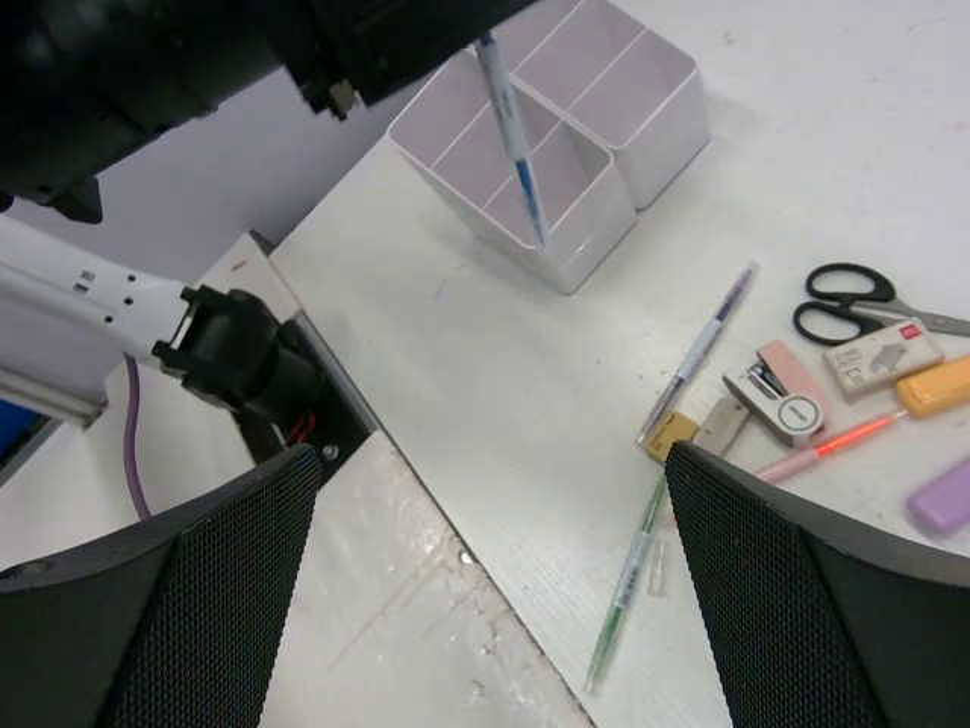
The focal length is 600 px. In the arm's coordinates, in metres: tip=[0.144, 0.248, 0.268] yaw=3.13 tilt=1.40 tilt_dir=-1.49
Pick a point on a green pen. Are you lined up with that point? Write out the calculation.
Green pen: at (629, 583)
Where the gripper would land, going straight down: (701, 590)
Gap right in the image ≈ -0.042 m
Gap up in the image ≈ 0.008 m
Image right, in the arm's axes = (cos(yaw), sin(yaw)) = (cos(3.13), sin(3.13)) = (-1.000, 0.012)
Image up, in the arm's axes = (-sin(yaw), cos(yaw)) = (-0.012, -1.000)
Move = gap right × image right + gap up × image up = -0.042 × (-1.000, 0.012) + 0.008 × (-0.012, -1.000) = (0.042, -0.009) m
Goal = tip + move = (0.144, 0.248) + (0.042, -0.009) = (0.186, 0.239) m
Length of the move = √(0.042² + (-0.009)²) = 0.043 m
Lined up (within 0.02 m)? 0.043 ≥ 0.02, so no
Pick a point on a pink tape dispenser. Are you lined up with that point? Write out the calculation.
Pink tape dispenser: at (781, 398)
Where the gripper would land, going straight down: (701, 590)
Gap right in the image ≈ 0.067 m
Gap up in the image ≈ 0.103 m
Image right, in the arm's axes = (cos(yaw), sin(yaw)) = (cos(3.13), sin(3.13)) = (-1.000, 0.012)
Image up, in the arm's axes = (-sin(yaw), cos(yaw)) = (-0.012, -1.000)
Move = gap right × image right + gap up × image up = 0.067 × (-1.000, 0.012) + 0.103 × (-0.012, -1.000) = (-0.068, -0.102) m
Goal = tip + move = (0.144, 0.248) + (-0.068, -0.102) = (0.076, 0.146) m
Length of the move = √((-0.068)² + (-0.102)²) = 0.123 m
Lined up (within 0.02 m)? 0.123 ≥ 0.02, so no
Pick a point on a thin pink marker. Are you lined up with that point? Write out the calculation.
Thin pink marker: at (834, 446)
Where the gripper would land, going straight down: (701, 590)
Gap right in the image ≈ 0.088 m
Gap up in the image ≈ 0.072 m
Image right, in the arm's axes = (cos(yaw), sin(yaw)) = (cos(3.13), sin(3.13)) = (-1.000, 0.012)
Image up, in the arm's axes = (-sin(yaw), cos(yaw)) = (-0.012, -1.000)
Move = gap right × image right + gap up × image up = 0.088 × (-1.000, 0.012) + 0.072 × (-0.012, -1.000) = (-0.089, -0.071) m
Goal = tip + move = (0.144, 0.248) + (-0.089, -0.071) = (0.055, 0.177) m
Length of the move = √((-0.089)² + (-0.071)²) = 0.114 m
Lined up (within 0.02 m)? 0.114 ≥ 0.02, so no
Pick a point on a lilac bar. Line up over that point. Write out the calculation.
Lilac bar: at (948, 492)
Where the gripper would land, going straight down: (701, 590)
Gap right in the image ≈ 0.132 m
Gap up in the image ≈ 0.036 m
Image right, in the arm's axes = (cos(yaw), sin(yaw)) = (cos(3.13), sin(3.13)) = (-1.000, 0.012)
Image up, in the arm's axes = (-sin(yaw), cos(yaw)) = (-0.012, -1.000)
Move = gap right × image right + gap up × image up = 0.132 × (-1.000, 0.012) + 0.036 × (-0.012, -1.000) = (-0.132, -0.034) m
Goal = tip + move = (0.144, 0.248) + (-0.132, -0.034) = (0.012, 0.214) m
Length of the move = √((-0.132)² + (-0.034)²) = 0.136 m
Lined up to begin with (within 0.02 m)? 0.136 ≥ 0.02, so no
